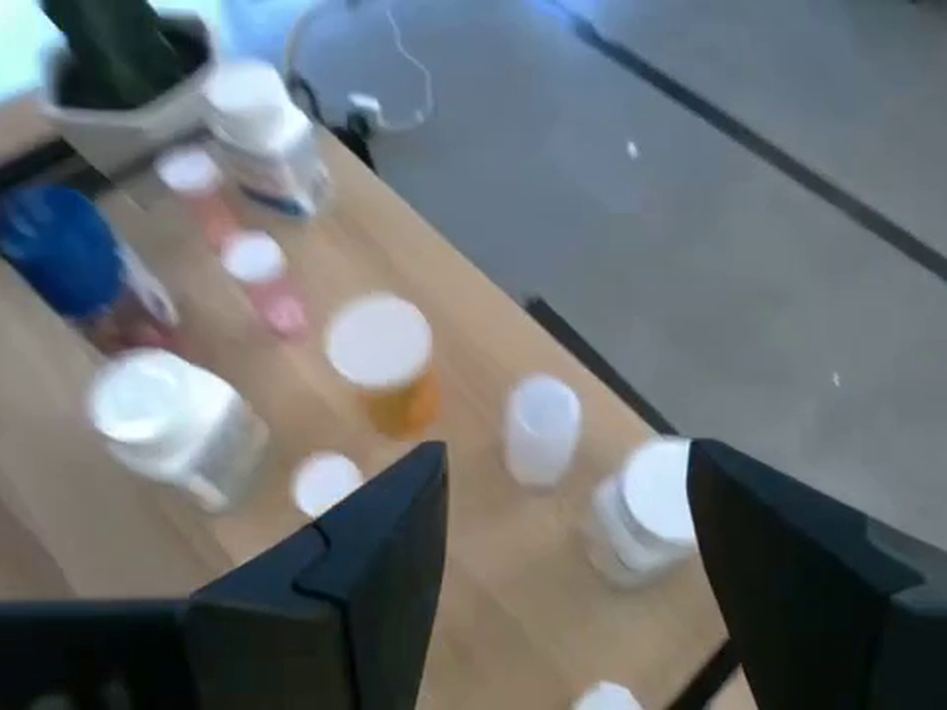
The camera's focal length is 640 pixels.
> The small pink vial @ (253, 257), relative to the gripper: left side or right side?
left
> The bottle @ (261, 127), relative to the gripper: left side or right side?
left
> Please estimate how far the bottle @ (261, 127) lies ahead of the gripper tips along its pointing axis.
0.260 m
